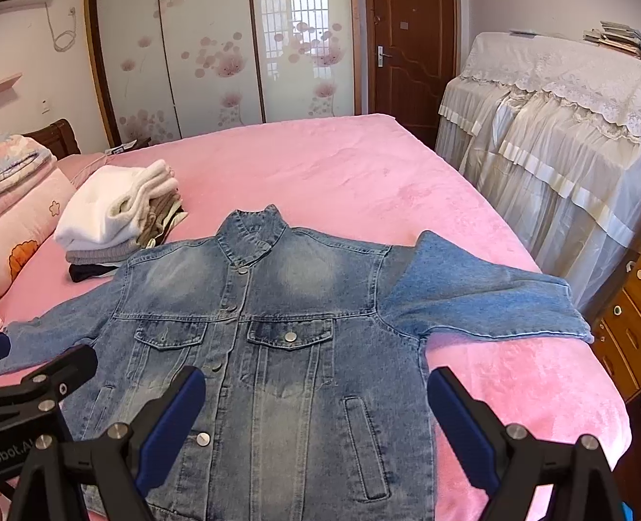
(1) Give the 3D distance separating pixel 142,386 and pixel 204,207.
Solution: ~0.552m.
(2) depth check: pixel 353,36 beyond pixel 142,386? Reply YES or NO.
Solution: YES.
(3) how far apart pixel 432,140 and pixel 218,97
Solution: ~2.185m.
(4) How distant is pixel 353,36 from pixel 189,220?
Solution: ~1.939m.
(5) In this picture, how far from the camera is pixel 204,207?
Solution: ~0.781m.
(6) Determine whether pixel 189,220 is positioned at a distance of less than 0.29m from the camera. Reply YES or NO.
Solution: NO.
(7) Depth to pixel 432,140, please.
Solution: ~2.882m.
